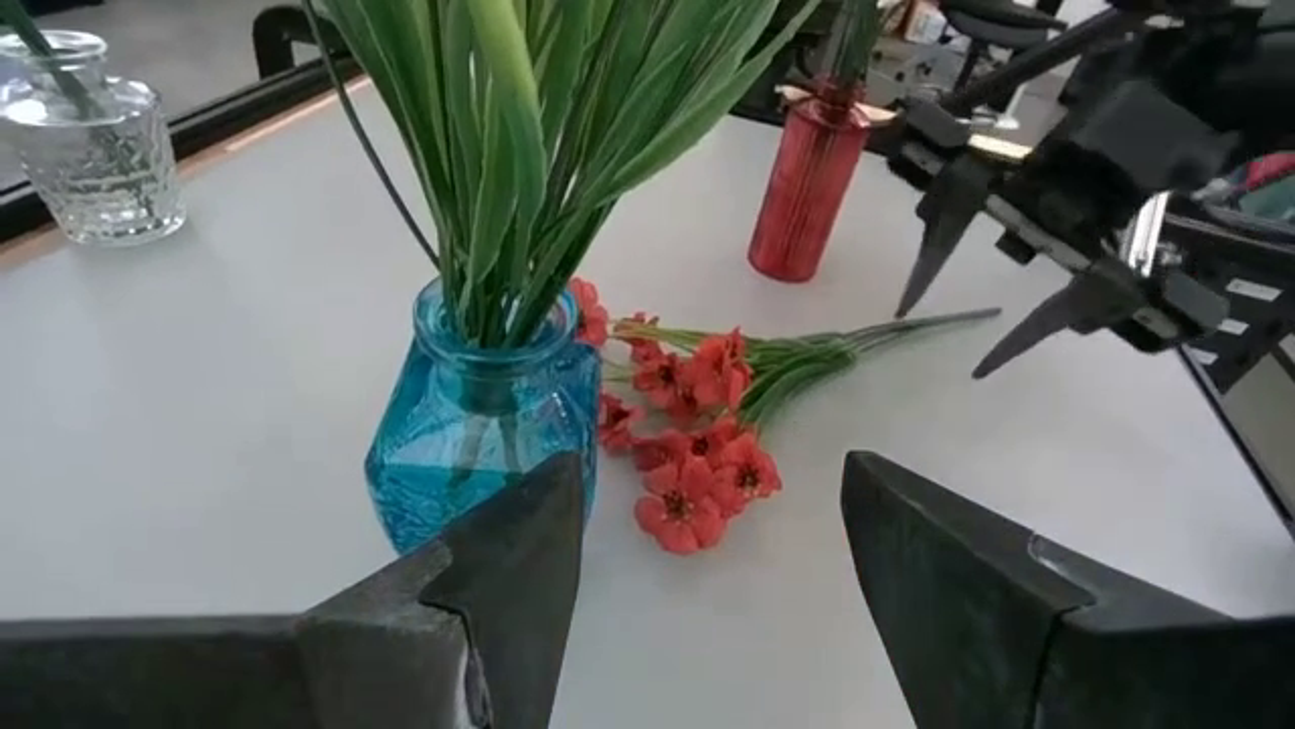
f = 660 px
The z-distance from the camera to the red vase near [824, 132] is 40.2 cm.
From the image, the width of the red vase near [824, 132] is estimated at 4.9 cm.
